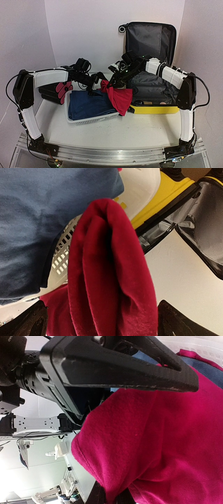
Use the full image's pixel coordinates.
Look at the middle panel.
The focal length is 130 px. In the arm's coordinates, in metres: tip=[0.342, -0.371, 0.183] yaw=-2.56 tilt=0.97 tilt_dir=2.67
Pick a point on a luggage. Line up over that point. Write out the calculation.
Luggage: at (167, 196)
Going straight down, the gripper lands at: (41, 216)
Gap right in the picture ≈ 0.229 m
Gap up in the picture ≈ -0.094 m, after correcting for the viewing angle (in raw pixels, the point is above the landing spot)
Picture right, in the arm's axes = (cos(yaw), sin(yaw)) = (cos(-2.56), sin(-2.56)) = (-0.836, -0.549)
Picture up, in the arm's axes = (-sin(yaw), cos(yaw)) = (0.549, -0.836)
Move = gap right * picture right + gap up * picture up = 0.229 * (-0.836, -0.549) + (-0.094) * (0.549, -0.836) = (-0.243, -0.047) m
Target = tip + move = (0.342, -0.371) + (-0.243, -0.047) = (0.099, -0.418) m
Distance to move = sqrt((-0.243)^2 + (-0.047)^2) = 0.248 m
Lined up to begin with (within 0.02 m)? 0.248 >= 0.02, so no
